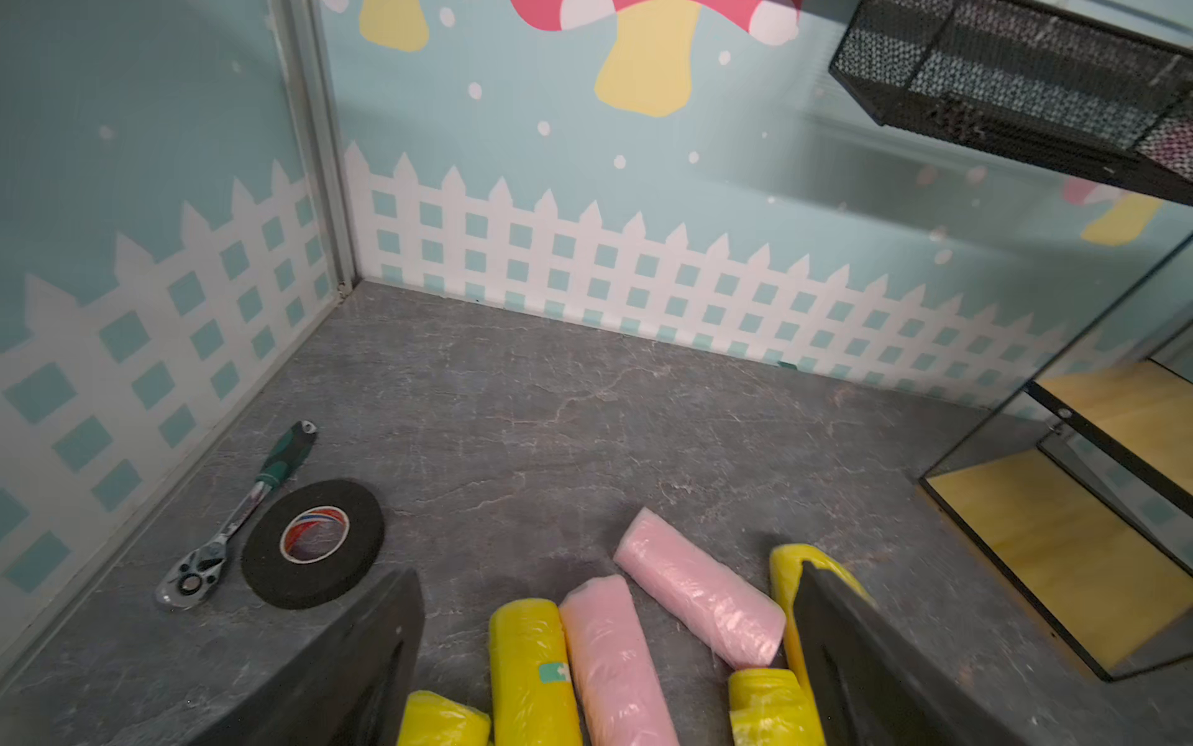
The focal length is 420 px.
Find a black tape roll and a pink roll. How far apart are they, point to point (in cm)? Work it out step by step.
Black tape roll: at (300, 581), depth ≈ 29.0 cm
Pink roll: at (727, 612), depth ≈ 31.7 cm
Gap across the image ≈ 30.8 cm
Depth gap = 31.7 - 29.0 = 2.7 cm
Straight-line distance = sqrt(gap across the image^2 + depth gap^2) = sqrt(30.8^2 + 2.7^2) = 30.9 cm
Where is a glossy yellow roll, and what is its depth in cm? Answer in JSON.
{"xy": [772, 716], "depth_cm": 27.2}
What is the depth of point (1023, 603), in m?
0.431
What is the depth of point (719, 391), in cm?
57.2
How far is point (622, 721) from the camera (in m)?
0.253
